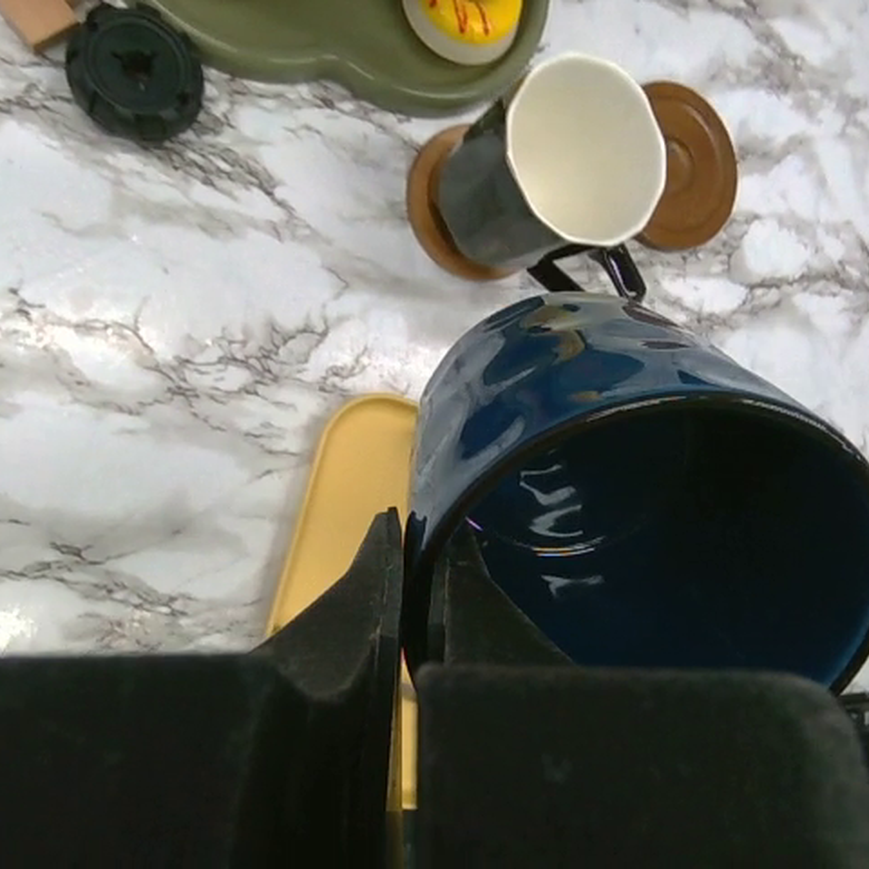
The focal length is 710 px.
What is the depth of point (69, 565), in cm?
33.7
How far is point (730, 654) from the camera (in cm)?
15.9
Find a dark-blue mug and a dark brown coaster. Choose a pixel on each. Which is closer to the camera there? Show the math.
Dark-blue mug: pixel (661, 507), depth ≈ 19.3 cm
Dark brown coaster: pixel (697, 200), depth ≈ 47.6 cm
Comparison: 19.3 < 47.6
Closer to the camera: dark-blue mug
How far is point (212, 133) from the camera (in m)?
0.358
